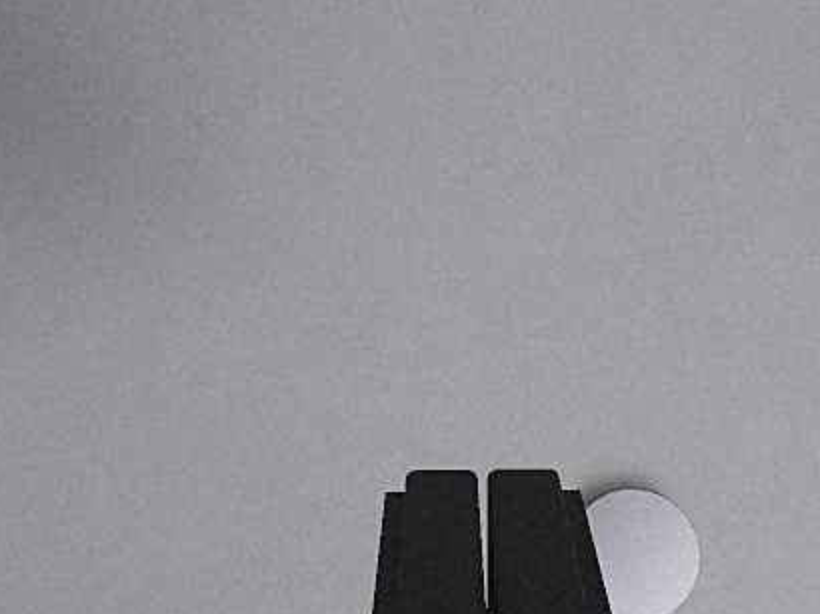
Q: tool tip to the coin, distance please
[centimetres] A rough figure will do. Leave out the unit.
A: 7
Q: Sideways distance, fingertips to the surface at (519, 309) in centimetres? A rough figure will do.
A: 1 to the right
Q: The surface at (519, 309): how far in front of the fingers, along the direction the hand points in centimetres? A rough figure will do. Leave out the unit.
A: 7
